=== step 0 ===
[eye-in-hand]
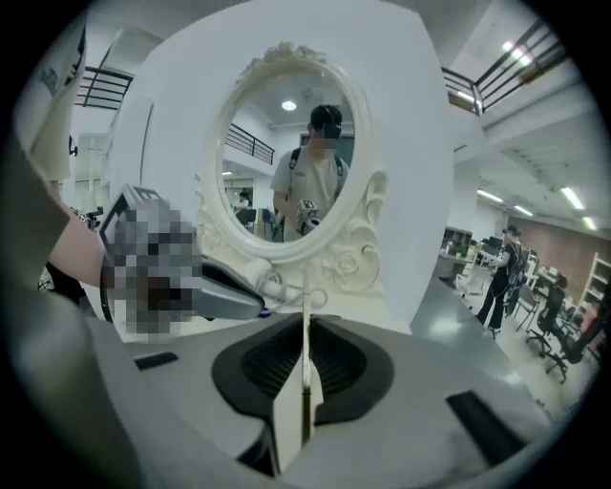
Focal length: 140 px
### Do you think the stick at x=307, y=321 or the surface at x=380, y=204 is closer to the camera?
The stick at x=307, y=321

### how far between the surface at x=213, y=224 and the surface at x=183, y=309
0.438 m

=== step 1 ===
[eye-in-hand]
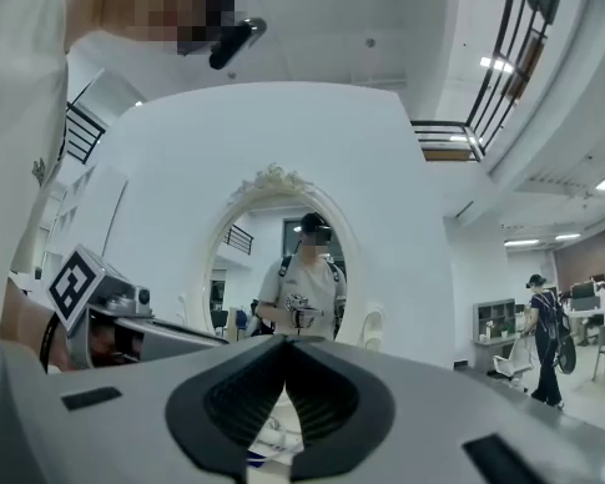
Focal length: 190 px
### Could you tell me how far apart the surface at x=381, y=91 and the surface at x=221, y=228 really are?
0.896 m

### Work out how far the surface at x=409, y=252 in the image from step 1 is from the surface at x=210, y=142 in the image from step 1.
0.948 m

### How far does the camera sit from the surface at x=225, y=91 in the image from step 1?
0.958 m

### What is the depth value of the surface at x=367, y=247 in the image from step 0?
0.340 m

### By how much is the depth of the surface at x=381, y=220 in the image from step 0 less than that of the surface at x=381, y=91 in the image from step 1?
0.363 m

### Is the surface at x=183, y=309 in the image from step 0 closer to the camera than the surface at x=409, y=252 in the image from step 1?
Yep

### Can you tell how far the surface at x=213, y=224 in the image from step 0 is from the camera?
0.467 m

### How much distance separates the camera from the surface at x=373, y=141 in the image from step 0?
0.274 m

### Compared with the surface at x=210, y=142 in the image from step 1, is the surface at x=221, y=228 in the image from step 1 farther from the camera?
Nope

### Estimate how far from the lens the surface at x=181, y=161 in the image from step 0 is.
0.456 m

